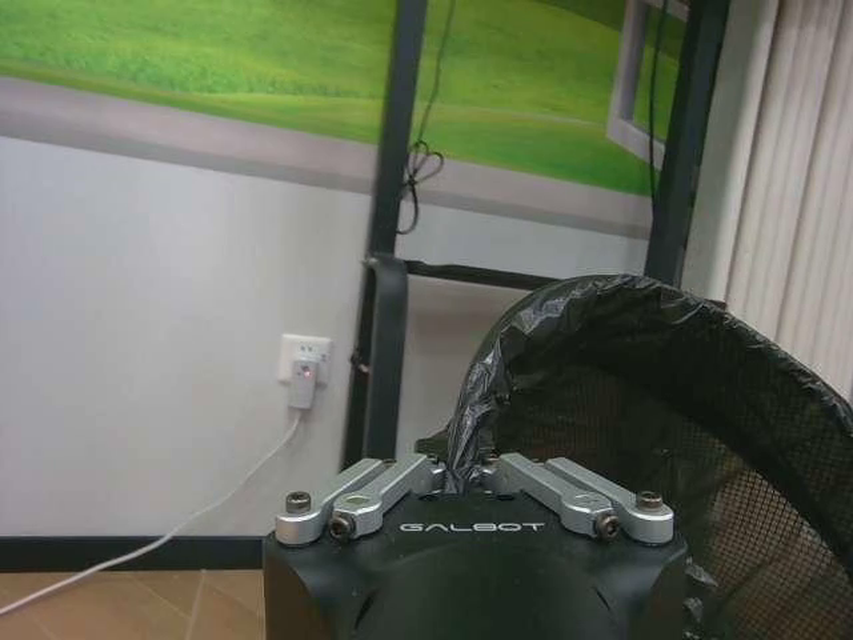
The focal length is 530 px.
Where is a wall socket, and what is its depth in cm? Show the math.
Pixel: (297, 347)
Edge pixels: (279, 358), (329, 362)
Apparent size = √((329 - 279)² + (362 - 358)²) = 50 px
Physical size ≈ 8.7 cm
Depth = focal length · physical size / apparent size = 530 · 8.7 / 50 = 92.2 cm
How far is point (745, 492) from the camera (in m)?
0.281
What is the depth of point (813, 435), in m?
0.259
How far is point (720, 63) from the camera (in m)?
0.996
